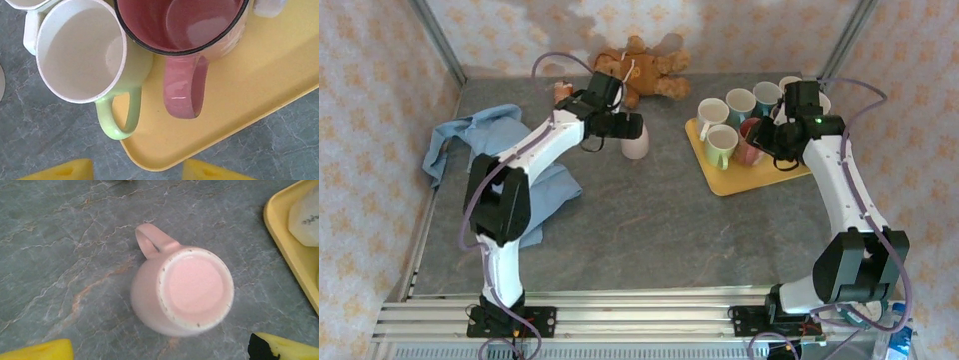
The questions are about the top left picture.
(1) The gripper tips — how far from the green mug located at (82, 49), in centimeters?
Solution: 18.1cm
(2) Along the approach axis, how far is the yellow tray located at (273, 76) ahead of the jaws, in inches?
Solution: 5.8in
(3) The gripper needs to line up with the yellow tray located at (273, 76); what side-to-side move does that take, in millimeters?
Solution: Right: 128mm
